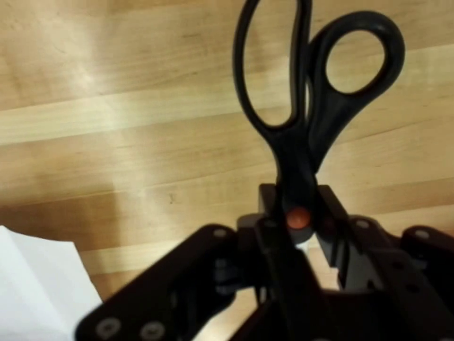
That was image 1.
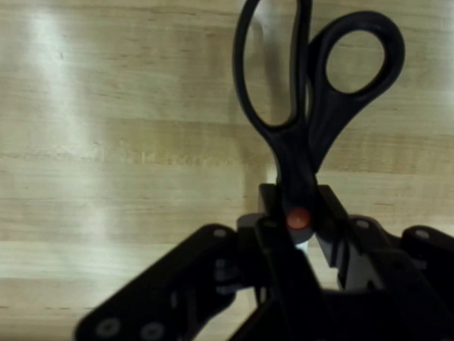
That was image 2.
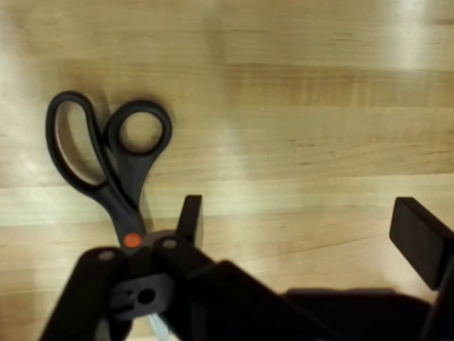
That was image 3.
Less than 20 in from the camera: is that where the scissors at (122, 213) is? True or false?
True.
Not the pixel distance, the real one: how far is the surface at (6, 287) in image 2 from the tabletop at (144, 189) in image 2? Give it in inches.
4.4
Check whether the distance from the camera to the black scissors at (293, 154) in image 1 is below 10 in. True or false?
True.
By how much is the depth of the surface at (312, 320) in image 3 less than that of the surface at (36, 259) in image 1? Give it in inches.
8.5
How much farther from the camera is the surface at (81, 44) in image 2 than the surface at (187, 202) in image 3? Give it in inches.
1.7
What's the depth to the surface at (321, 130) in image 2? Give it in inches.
6.1
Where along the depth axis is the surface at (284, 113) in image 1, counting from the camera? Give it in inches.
10.4
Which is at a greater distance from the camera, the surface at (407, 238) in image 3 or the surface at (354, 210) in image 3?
surface at (354, 210) in image 3
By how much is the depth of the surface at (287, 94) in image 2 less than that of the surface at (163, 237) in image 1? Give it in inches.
4.4
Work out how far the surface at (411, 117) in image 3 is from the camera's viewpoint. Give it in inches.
9.9
